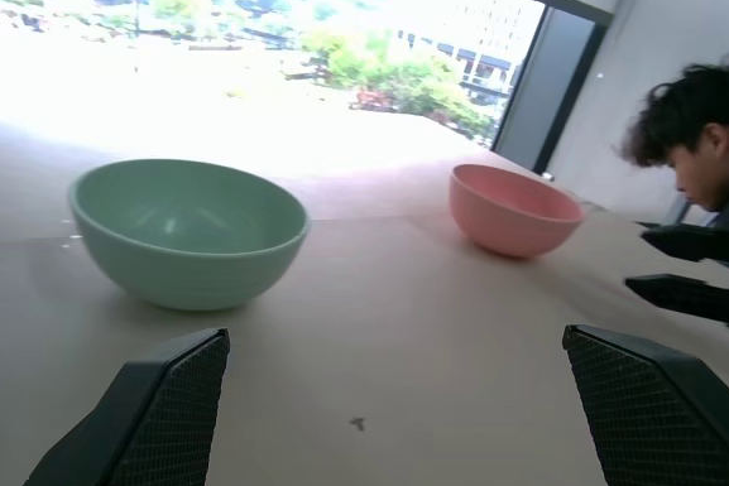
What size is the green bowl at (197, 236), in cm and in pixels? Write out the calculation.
True size ≈ 10.7 cm
Edges: (75, 221), (299, 249)
Apparent size = √((299 - 75)² + (249 - 221)²) = 226 px
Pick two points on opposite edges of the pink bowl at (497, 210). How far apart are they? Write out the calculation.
True size ≈ 11.2 cm
Edges: (450, 195), (571, 233)
Apparent size = √((571 - 450)² + (233 - 195)²) = 127 px
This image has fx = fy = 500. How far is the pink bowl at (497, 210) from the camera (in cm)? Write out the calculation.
Depth = focal length × true size / apparent size = 500 × 11.2 / 127 = 44.1 cm
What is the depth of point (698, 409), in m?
0.066
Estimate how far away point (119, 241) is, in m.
0.225
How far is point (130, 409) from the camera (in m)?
0.066
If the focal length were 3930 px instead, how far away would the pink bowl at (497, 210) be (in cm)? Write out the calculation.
Depth = focal length × true size / apparent size = 3930 × 11.2 / 127 = 346.6 cm
